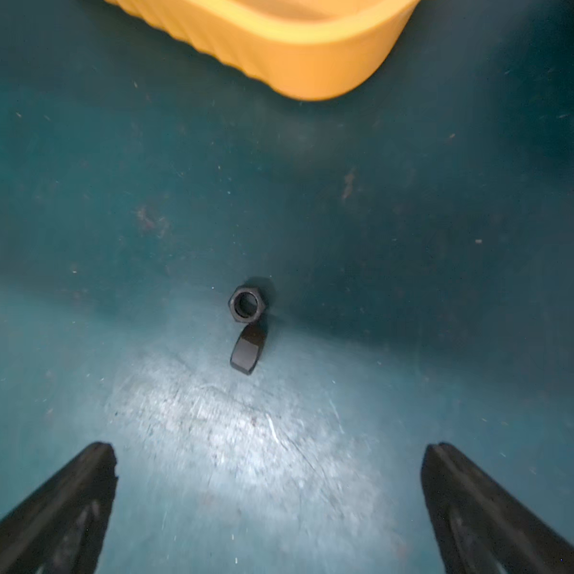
**Question:** How much further along its pointing direction must the tool tip go to reach the level of the black nut @ (248, 303) (cm)?
**Answer:** 8.9

**Question:** Relative to my fingertips, how far to the side is the black nut @ (248, 303) (cm)? Positive means right.
**Answer:** -0.7

